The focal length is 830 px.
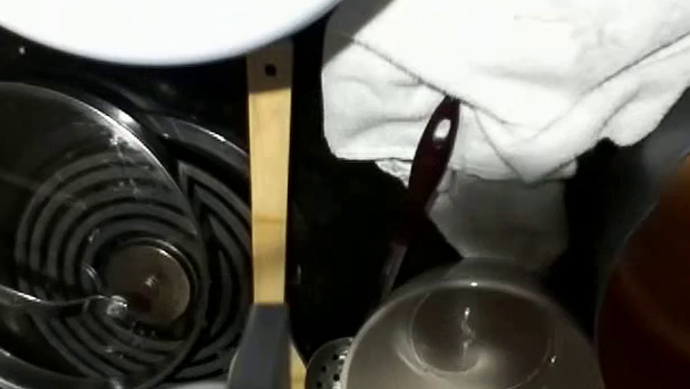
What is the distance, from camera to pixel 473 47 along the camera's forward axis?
405mm

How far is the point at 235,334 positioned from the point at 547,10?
0.292 meters

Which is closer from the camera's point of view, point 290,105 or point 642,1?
point 642,1

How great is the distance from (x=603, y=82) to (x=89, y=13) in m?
0.240

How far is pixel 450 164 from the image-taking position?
1.521ft

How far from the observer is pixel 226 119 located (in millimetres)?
518

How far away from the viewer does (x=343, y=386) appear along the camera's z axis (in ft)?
1.585

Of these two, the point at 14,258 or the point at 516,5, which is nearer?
the point at 516,5

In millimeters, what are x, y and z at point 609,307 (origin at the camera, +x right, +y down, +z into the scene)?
(140, 60, 436)

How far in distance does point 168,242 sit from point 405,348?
0.542ft

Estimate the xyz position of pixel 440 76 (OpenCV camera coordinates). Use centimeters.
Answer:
(4.7, -5.8, 41.3)

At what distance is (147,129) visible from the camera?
0.517 m

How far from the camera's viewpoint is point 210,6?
36.9 cm

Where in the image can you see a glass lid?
[44,251]

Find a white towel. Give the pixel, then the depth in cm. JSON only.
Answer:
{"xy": [565, 23], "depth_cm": 39.4}

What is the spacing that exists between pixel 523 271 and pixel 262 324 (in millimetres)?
378

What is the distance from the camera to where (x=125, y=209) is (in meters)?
0.528

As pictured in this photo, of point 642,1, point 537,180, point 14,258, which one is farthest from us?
point 14,258

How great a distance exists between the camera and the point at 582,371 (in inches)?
19.38

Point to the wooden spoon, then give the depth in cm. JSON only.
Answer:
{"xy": [271, 182], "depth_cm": 51.8}
